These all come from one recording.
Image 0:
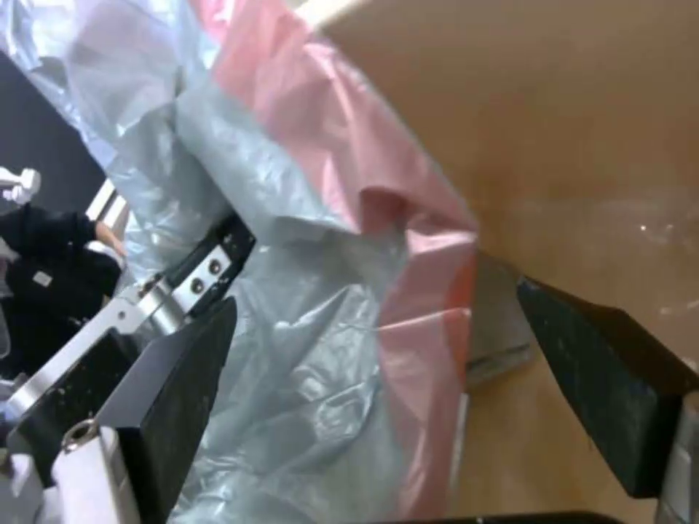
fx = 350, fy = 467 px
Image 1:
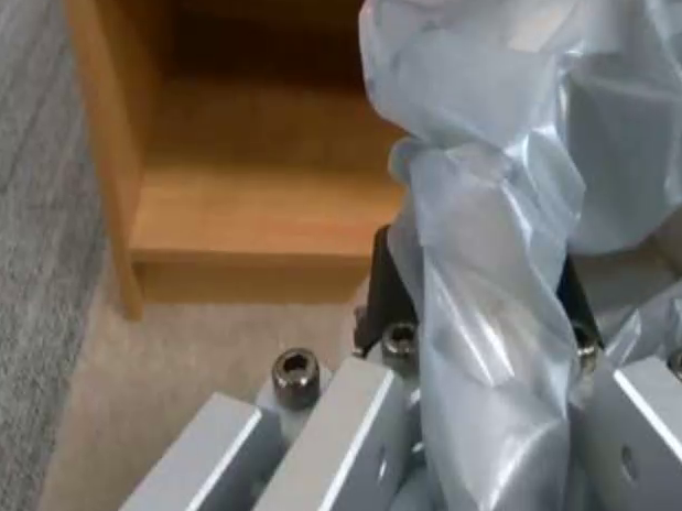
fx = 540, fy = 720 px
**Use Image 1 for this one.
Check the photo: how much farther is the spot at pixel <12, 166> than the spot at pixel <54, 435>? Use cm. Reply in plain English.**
Something like 13.9 centimetres.

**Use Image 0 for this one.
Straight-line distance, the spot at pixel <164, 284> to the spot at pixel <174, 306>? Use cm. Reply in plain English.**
roughly 0.9 centimetres

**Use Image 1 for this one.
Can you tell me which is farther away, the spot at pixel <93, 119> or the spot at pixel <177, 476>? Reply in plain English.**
It's the spot at pixel <93, 119>.

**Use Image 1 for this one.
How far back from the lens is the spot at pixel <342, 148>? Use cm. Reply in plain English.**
Its depth is about 55.0 centimetres.

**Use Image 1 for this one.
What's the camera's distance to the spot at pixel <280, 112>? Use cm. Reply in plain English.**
Maybe 56.8 centimetres.

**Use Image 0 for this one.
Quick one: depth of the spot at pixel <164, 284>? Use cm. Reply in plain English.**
16.0 centimetres, roughly.

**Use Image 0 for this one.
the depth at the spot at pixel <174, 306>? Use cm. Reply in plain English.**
Roughly 16.1 centimetres from the viewpoint.

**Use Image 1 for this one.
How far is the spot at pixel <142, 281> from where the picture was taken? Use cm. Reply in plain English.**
Around 49.2 centimetres.

